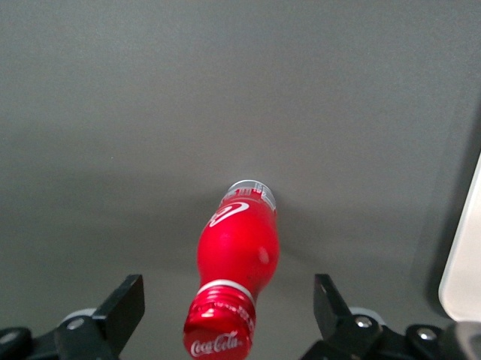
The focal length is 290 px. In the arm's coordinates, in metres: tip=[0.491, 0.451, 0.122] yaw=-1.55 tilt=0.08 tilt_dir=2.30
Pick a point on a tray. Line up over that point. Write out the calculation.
Tray: at (464, 255)
Where the gripper would land: (225, 279)
Error right in the picture ≈ 0.219 m
Error up in the picture ≈ -0.049 m (as if seen from straight overhead; perspective puts the point's pixel above the landing spot)
Picture right, in the arm's axes = (cos(yaw), sin(yaw)) = (cos(-1.55), sin(-1.55)) = (0.021, -1.000)
Picture up, in the arm's axes = (-sin(yaw), cos(yaw)) = (1.000, 0.021)
Move = error right * picture right + error up * picture up = 0.219 * (0.021, -1.000) + (-0.049) * (1.000, 0.021) = (-0.044, -0.220) m
Goal = tip + move = (0.491, 0.451) + (-0.044, -0.220) = (0.447, 0.231) m
Length of the move = sqrt((-0.044)^2 + (-0.220)^2) = 0.224 m
Lined up already (within 0.02 m)? 0.224 >= 0.02, so no
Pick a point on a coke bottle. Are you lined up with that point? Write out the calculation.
Coke bottle: at (234, 283)
Where the gripper would land: (225, 279)
Error right in the picture ≈ 0.007 m
Error up in the picture ≈ 0.010 m
Picture right, in the arm's axes = (cos(yaw), sin(yaw)) = (cos(-1.55), sin(-1.55)) = (0.021, -1.000)
Picture up, in the arm's axes = (-sin(yaw), cos(yaw)) = (1.000, 0.021)
Move = error right * picture right + error up * picture up = 0.007 * (0.021, -1.000) + 0.010 * (1.000, 0.021) = (0.010, -0.007) m
Goal = tip + move = (0.491, 0.451) + (0.010, -0.007) = (0.501, 0.444) m
Length of the move = sqrt(0.010^2 + (-0.007)^2) = 0.012 m
Lined up (within 0.02 m)? 0.012 < 0.02, so yes
